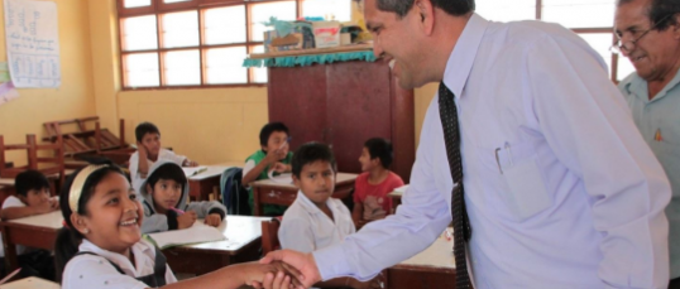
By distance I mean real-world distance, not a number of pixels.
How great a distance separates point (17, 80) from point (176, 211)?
14.6 feet

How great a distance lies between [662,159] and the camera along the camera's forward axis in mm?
1417

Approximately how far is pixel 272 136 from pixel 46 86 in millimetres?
3807

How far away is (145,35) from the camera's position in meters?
6.86

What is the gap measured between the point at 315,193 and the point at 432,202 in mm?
1408

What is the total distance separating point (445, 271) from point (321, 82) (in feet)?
9.97

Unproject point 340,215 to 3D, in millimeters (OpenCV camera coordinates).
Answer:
(3, 340, 2657)

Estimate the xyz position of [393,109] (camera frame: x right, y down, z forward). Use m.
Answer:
(0.44, -0.29, 4.54)

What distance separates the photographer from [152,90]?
22.5 feet

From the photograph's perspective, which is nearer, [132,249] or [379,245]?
[379,245]

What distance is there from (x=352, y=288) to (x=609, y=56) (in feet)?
11.4

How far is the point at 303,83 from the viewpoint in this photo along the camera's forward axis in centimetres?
488

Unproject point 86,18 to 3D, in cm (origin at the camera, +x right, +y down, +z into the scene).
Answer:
(-324, -162, 705)

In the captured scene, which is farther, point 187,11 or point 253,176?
point 187,11

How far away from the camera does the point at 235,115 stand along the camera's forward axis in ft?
20.6

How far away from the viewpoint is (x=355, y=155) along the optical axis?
472 cm

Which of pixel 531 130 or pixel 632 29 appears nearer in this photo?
pixel 531 130

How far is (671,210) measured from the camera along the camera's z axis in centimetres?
140

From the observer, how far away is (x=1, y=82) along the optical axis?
240 inches

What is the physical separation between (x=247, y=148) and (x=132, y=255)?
184 inches

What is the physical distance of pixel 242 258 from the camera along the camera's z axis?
8.60ft

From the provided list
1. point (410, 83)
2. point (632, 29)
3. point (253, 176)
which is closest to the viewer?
point (410, 83)

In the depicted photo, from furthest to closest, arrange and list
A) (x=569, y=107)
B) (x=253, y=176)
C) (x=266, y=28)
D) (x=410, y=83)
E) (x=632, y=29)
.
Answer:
(x=266, y=28), (x=253, y=176), (x=632, y=29), (x=410, y=83), (x=569, y=107)
